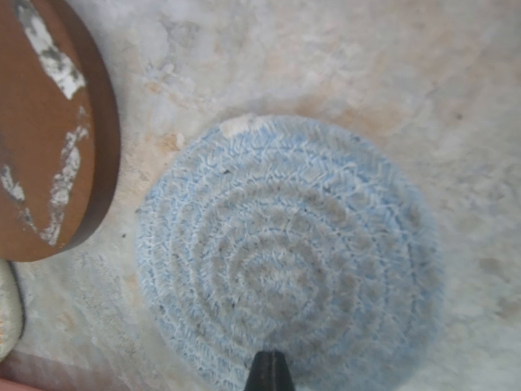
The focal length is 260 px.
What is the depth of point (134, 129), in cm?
10.0
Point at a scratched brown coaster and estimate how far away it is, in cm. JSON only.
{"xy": [17, 128], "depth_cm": 10.2}
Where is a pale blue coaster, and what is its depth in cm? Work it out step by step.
Position in the image: (287, 255)
Edge pixels: (138, 233), (442, 292)
Span in the image = √((442 − 138)² + (292 − 233)²) = 310 px
Physical span ≈ 10.8 cm
Distance from the camera = focal length × physical span / span in the image = 260 × 10.8 / 310 = 9.1 cm
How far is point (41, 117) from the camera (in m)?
0.097
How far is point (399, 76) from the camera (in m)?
0.073
